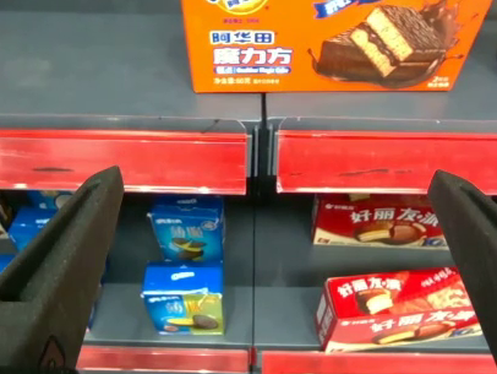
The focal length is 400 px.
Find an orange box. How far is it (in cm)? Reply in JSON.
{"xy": [294, 32], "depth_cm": 23.6}
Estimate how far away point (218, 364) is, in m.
0.542
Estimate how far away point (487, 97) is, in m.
0.262
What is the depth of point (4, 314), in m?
0.072
